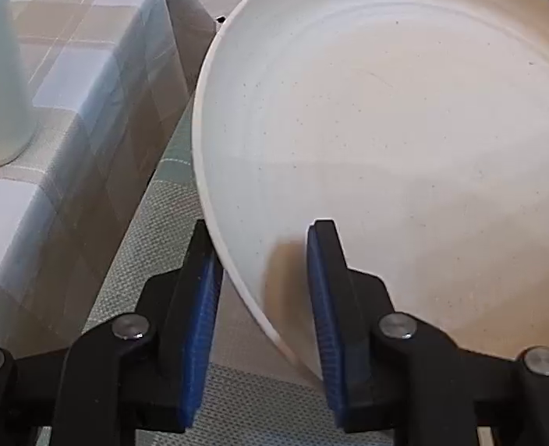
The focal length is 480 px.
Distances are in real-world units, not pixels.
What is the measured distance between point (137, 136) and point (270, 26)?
0.430 m

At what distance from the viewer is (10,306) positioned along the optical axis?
336 millimetres

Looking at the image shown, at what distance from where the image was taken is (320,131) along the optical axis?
0.176 meters

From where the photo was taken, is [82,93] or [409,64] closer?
[409,64]

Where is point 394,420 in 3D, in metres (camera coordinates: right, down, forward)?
(0.020, 0.035, 0.076)

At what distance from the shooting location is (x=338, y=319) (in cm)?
9.1

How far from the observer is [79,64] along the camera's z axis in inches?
17.16

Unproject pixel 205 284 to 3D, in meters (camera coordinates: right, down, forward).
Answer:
(-0.015, 0.014, 0.103)

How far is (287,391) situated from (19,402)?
14.5cm

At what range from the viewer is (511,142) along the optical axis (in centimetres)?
18.7

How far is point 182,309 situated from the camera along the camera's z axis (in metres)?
0.092

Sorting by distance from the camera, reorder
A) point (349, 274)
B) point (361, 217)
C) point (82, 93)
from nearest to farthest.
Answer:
point (349, 274), point (361, 217), point (82, 93)

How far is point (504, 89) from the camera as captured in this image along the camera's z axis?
0.195m

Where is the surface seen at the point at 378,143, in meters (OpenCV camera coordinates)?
(0.040, -0.030, 0.180)

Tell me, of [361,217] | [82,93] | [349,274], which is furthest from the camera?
[82,93]

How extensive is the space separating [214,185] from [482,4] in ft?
0.550

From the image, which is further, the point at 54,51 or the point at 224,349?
the point at 54,51

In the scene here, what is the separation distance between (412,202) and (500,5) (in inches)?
4.82

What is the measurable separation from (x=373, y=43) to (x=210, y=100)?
0.283ft

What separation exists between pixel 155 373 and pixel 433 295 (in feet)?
0.347

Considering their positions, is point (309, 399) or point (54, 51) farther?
point (54, 51)

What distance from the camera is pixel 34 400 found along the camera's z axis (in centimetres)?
7.2

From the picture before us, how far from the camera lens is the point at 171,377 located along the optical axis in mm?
79
